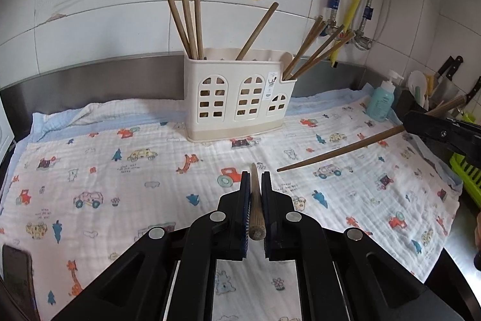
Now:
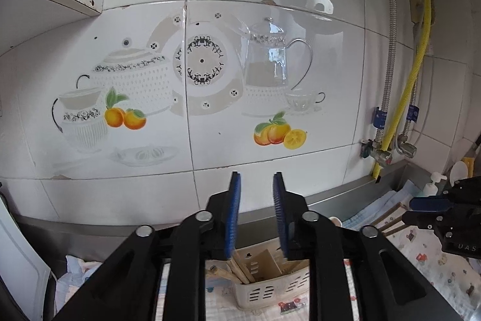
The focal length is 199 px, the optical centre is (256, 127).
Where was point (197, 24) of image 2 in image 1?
out of view
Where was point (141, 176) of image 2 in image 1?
[128, 3]
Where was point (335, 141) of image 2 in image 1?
[292, 7]
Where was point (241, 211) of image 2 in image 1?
[204, 49]
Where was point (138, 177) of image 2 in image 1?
[126, 4]
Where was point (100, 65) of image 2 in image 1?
out of view
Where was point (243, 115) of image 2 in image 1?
out of view
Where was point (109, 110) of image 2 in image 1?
out of view
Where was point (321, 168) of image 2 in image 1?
[279, 28]
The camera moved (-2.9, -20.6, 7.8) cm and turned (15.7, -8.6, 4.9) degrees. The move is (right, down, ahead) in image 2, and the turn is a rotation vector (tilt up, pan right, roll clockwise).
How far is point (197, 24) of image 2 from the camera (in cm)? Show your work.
Same point in image 1: out of view, so can't triangulate
Estimated depth ≈ 22.9 cm
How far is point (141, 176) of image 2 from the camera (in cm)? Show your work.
Same point in image 1: (128, 3)
Lens distortion: too large to triangulate
Estimated depth ≈ 26.6 cm
